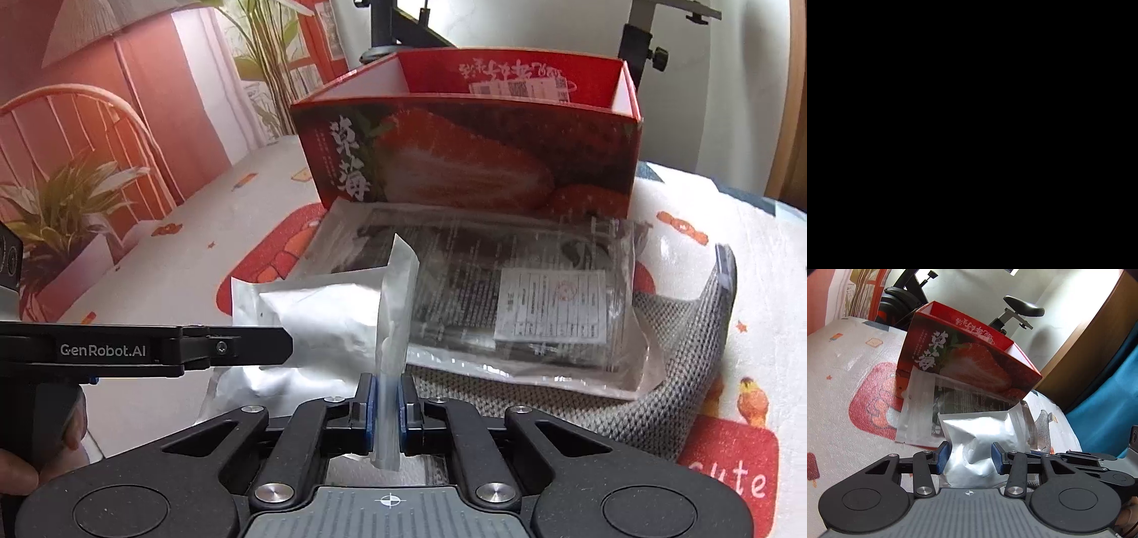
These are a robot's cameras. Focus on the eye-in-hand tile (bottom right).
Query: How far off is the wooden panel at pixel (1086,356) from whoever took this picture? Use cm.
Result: 58.7
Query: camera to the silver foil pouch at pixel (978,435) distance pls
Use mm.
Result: 169
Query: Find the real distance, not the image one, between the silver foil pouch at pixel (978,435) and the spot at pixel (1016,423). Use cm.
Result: 6.1
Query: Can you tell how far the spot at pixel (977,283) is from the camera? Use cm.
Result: 80.9
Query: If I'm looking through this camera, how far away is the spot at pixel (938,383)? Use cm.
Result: 28.7
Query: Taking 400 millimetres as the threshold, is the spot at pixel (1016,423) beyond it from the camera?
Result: no
